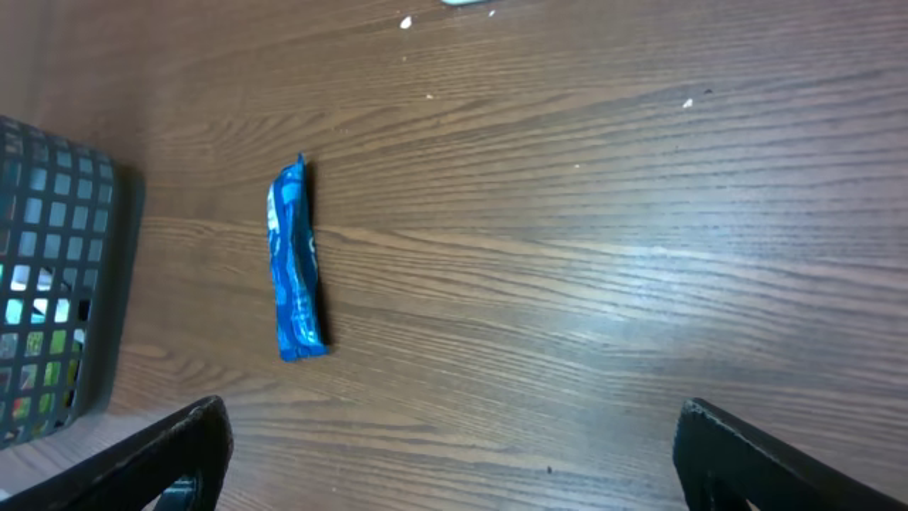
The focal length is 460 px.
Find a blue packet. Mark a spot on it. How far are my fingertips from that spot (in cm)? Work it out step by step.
Where the fingertips would meet: at (448, 422), depth ~ 9.5 cm
Blue packet: at (291, 242), depth ~ 43.7 cm
Ahead = object depth - fingertip depth = 43.7 - 9.5 = 34.2 cm
Right of the fingertips ~ -15.0 cm
Down from the fingertips ~ -4.6 cm
Distance = sqrt(ahead**2 + right**2 + down**2) = sqrt(34.2**2 + (-15.0)**2 + (-4.6)**2) = 37.6 cm
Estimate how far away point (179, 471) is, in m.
0.079
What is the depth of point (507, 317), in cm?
37.0
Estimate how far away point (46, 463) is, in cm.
64.6
